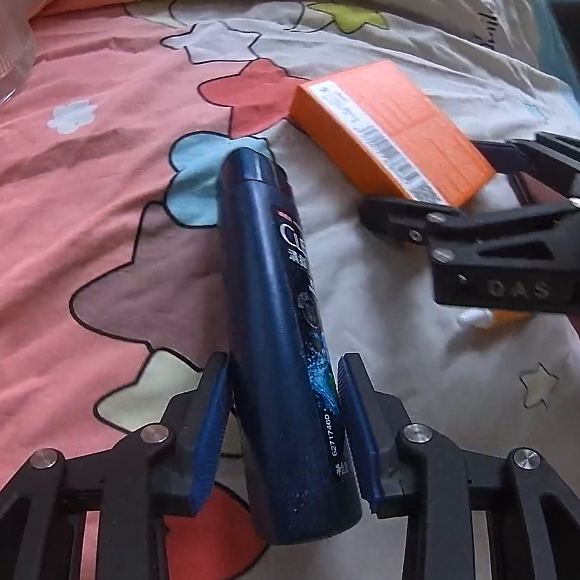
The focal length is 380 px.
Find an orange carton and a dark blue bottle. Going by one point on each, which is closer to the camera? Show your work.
Orange carton: pixel (367, 116), depth ≈ 17.7 cm
Dark blue bottle: pixel (303, 493), depth ≈ 8.6 cm
Depths: 8.6 < 17.7
Closer: dark blue bottle
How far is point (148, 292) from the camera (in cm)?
14.3
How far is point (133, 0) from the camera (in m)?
0.22
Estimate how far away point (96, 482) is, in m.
0.07
